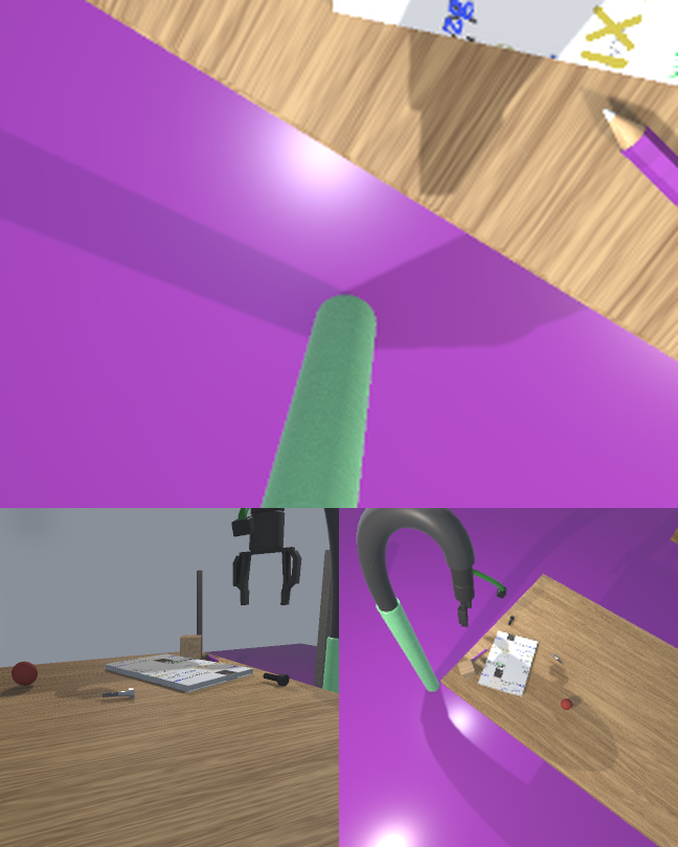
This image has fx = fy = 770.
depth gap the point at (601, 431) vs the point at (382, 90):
36.5 in
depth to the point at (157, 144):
42.3 in
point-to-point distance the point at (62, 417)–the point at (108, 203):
14.5 in
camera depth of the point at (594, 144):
9.0 in
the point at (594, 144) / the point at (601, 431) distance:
40.7 in
